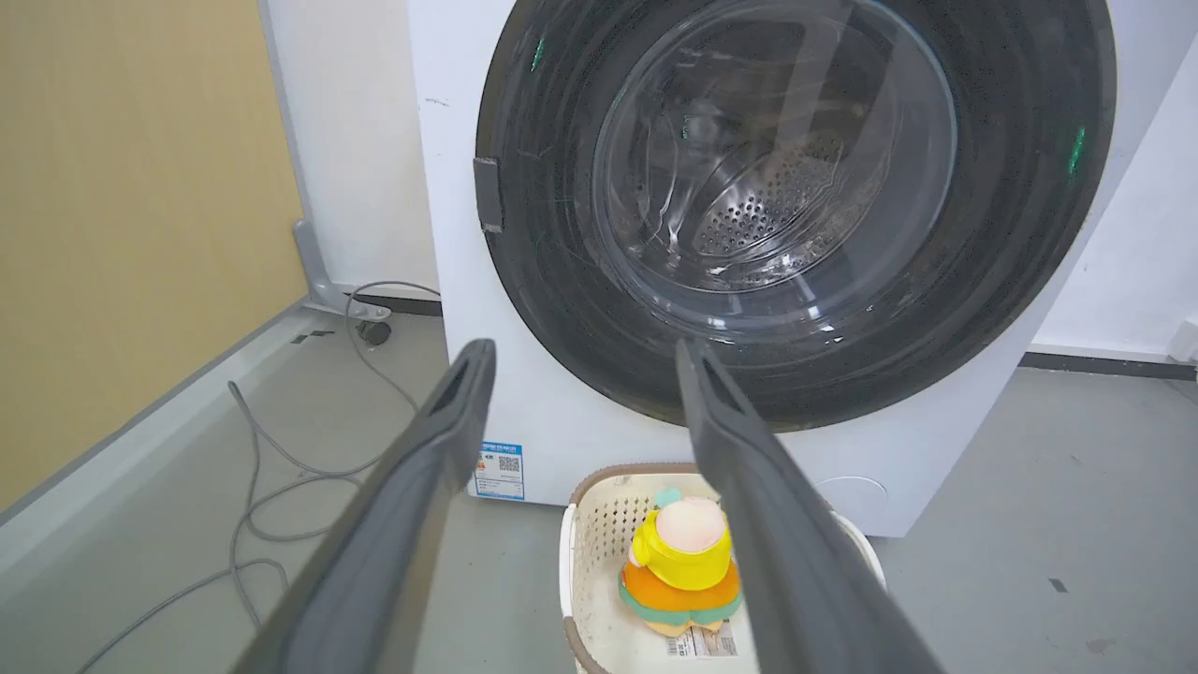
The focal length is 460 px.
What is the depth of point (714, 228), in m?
0.467
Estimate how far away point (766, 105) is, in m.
0.402
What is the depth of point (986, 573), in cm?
60.0
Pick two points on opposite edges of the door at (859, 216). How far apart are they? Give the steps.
Actual size: about 48.5 cm
Edge pixels: (479, 216), (1084, 216)
Apparent size = 1084 - 479 = 605 px
